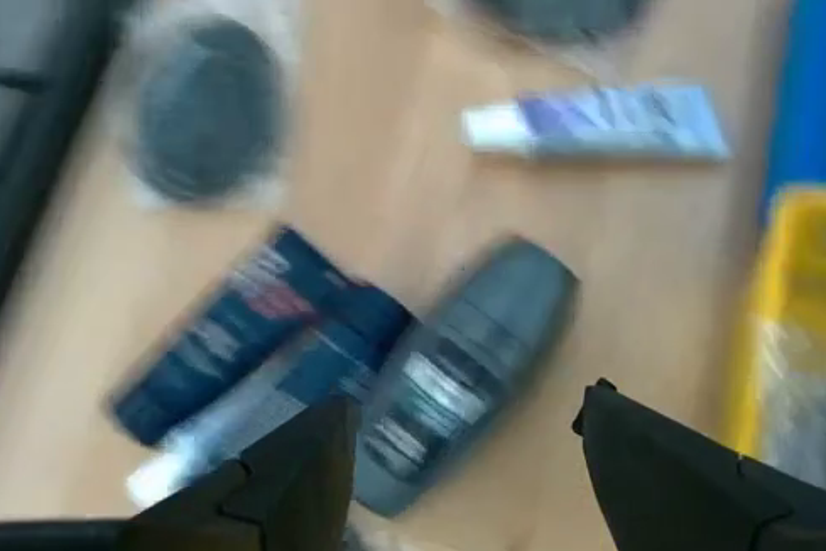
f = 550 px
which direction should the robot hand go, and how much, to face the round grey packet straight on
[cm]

Roughly 10.7 centimeters to the left and 5.8 centimeters up.

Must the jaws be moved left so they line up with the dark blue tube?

Yes.

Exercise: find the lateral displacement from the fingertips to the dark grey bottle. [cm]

0.8 centimeters to the right to line up with the dark grey bottle.

